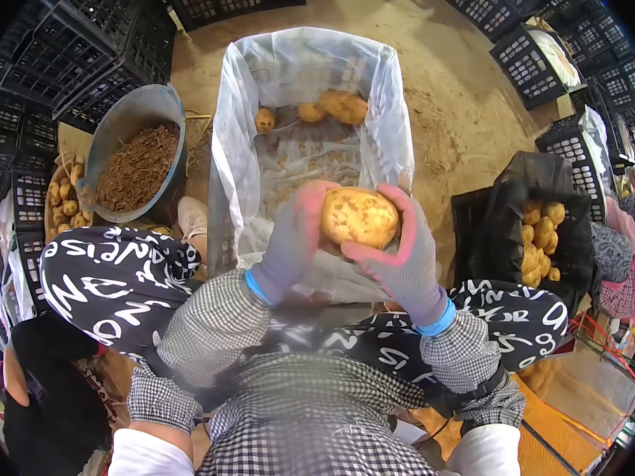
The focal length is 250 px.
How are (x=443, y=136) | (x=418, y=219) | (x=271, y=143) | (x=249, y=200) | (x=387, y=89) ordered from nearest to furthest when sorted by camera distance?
1. (x=418, y=219)
2. (x=387, y=89)
3. (x=249, y=200)
4. (x=271, y=143)
5. (x=443, y=136)

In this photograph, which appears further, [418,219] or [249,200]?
[249,200]

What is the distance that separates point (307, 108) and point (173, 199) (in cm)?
47.5

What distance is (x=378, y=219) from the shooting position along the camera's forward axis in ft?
0.80

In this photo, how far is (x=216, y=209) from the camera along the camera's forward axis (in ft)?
1.25

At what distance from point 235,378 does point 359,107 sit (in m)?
0.66

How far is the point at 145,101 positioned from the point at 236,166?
0.52 metres

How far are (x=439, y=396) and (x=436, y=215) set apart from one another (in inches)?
21.88

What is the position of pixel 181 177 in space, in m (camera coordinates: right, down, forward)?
(-0.414, -0.185, 0.649)

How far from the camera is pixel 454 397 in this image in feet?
0.84

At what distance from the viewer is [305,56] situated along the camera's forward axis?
1.338ft

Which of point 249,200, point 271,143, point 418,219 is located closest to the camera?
point 418,219

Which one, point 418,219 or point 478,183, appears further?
point 478,183

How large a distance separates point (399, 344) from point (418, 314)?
0.11 metres

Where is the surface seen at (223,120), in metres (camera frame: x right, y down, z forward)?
(-0.163, -0.207, 0.371)

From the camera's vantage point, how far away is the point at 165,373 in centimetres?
22.3

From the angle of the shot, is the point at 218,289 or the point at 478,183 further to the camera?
the point at 478,183

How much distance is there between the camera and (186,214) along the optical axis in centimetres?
59.4

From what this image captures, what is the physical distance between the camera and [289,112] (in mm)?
653

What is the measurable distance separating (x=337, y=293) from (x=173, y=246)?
0.928 ft

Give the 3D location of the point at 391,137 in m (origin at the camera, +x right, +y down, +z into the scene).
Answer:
(0.132, -0.181, 0.399)

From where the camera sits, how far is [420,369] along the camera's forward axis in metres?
0.32

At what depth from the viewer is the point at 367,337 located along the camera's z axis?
1.197 feet
